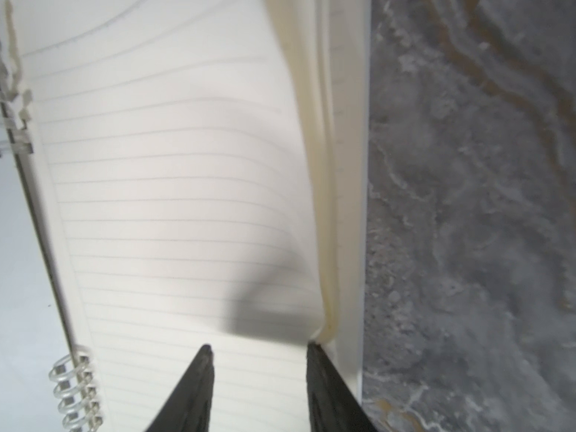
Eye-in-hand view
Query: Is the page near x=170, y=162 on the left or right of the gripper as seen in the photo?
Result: left
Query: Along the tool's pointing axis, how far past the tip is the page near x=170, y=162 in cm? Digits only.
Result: 2.5
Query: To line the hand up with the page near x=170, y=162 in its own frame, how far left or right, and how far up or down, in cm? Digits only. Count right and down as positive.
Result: -3.4, -6.4
